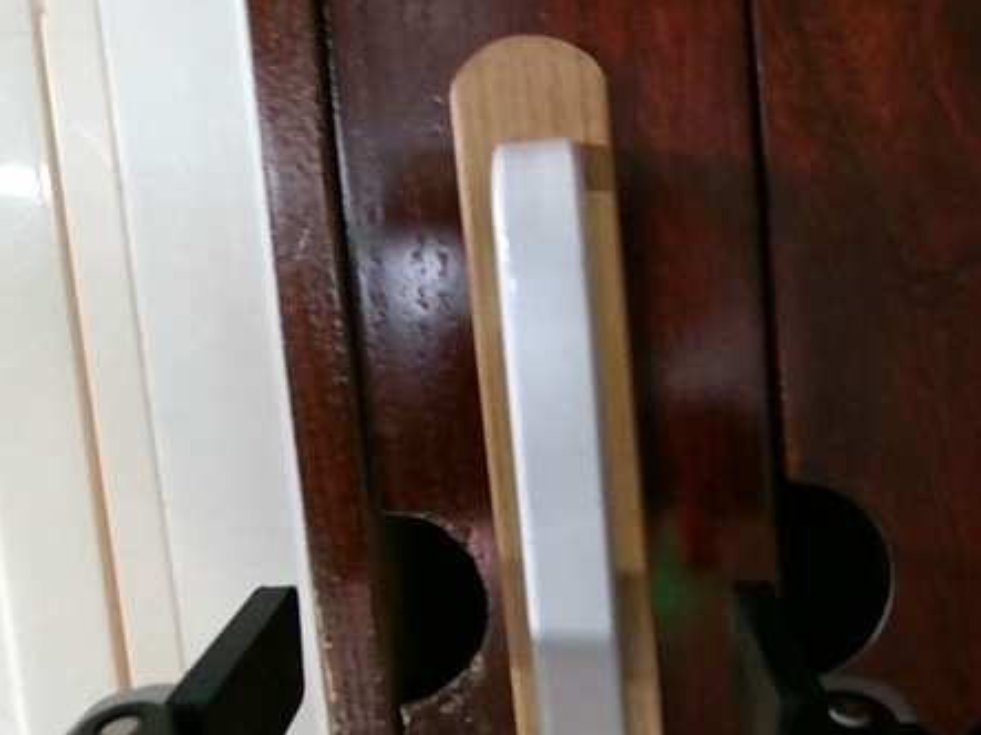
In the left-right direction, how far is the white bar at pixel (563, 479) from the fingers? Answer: Approximately 11 millimetres to the right.
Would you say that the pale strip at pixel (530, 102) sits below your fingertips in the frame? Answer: No.
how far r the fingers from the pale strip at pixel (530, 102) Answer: The fingertips are 88 millimetres from the pale strip at pixel (530, 102).
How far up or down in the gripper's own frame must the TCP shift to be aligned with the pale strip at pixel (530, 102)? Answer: The gripper's vertical error to the pale strip at pixel (530, 102), expressed in its own frame, is 87 millimetres up.
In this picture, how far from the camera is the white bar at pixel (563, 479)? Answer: 138 millimetres or so.
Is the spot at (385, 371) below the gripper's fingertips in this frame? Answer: No.
